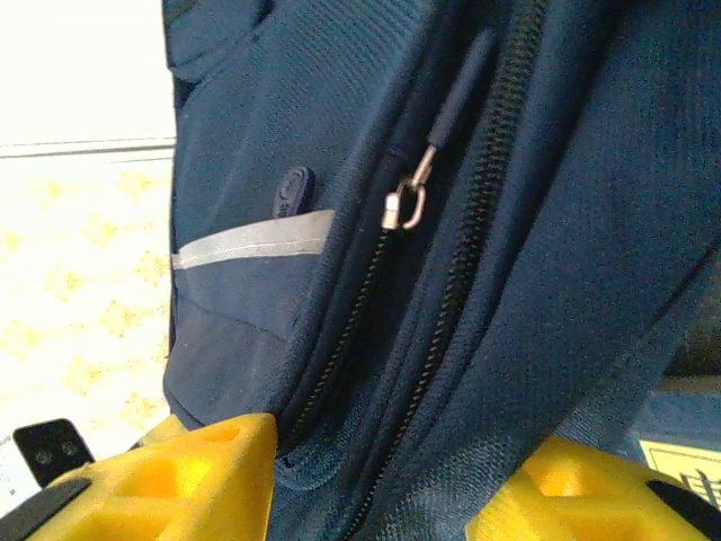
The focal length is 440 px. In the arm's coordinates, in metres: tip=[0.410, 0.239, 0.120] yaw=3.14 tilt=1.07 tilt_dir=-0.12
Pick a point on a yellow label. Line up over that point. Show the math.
Yellow label: at (694, 467)
Where the gripper would land: (366, 432)
Offset right in the picture ≈ 0.029 m
Offset up in the picture ≈ -0.023 m
Picture right, in the arm's axes = (cos(yaw), sin(yaw)) = (cos(3.14), sin(3.14)) = (-1.000, 0.002)
Picture up, in the arm's axes = (-sin(yaw), cos(yaw)) = (-0.002, -1.000)
Move = offset right × picture right + offset up × picture up = 0.029 × (-1.000, 0.002) + (-0.023) × (-0.002, -1.000) = (-0.029, 0.023) m
Target = tip + move = (0.410, 0.239) + (-0.029, 0.023) = (0.381, 0.262) m
Distance to move = √((-0.029)² + 0.023²) = 0.037 m
Lined up before moving (within 0.02 m)? 0.037 ≥ 0.02, so no
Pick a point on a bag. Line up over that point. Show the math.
Bag: at (424, 324)
Where the gripper would land: (366, 432)
Offset right in the picture ≈ 0.011 m
Offset up in the picture ≈ 0.030 m
Picture right, in the arm's axes = (cos(yaw), sin(yaw)) = (cos(3.14), sin(3.14)) = (-1.000, 0.002)
Picture up, in the arm's axes = (-sin(yaw), cos(yaw)) = (-0.002, -1.000)
Move = offset right × picture right + offset up × picture up = 0.011 × (-1.000, 0.002) + 0.030 × (-0.002, -1.000) = (-0.011, -0.030) m
Target = tip + move = (0.410, 0.239) + (-0.011, -0.030) = (0.399, 0.209) m
Distance to move = √((-0.011)² + (-0.030)²) = 0.032 m
Lined up before moving (within 0.02 m)? 0.032 ≥ 0.02, so no
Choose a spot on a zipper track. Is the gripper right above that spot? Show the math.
Zipper track: at (507, 96)
Where the gripper would land: (366, 432)
Offset right in the picture ≈ 0.011 m
Offset up in the picture ≈ 0.066 m
Picture right, in the arm's axes = (cos(yaw), sin(yaw)) = (cos(3.14), sin(3.14)) = (-1.000, 0.002)
Picture up, in the arm's axes = (-sin(yaw), cos(yaw)) = (-0.002, -1.000)
Move = offset right × picture right + offset up × picture up = 0.011 × (-1.000, 0.002) + 0.066 × (-0.002, -1.000) = (-0.011, -0.066) m
Target = tip + move = (0.410, 0.239) + (-0.011, -0.066) = (0.399, 0.173) m
Distance to move = √((-0.011)² + (-0.066)²) = 0.067 m
Lined up (within 0.02 m)? 0.067 ≥ 0.02, so no
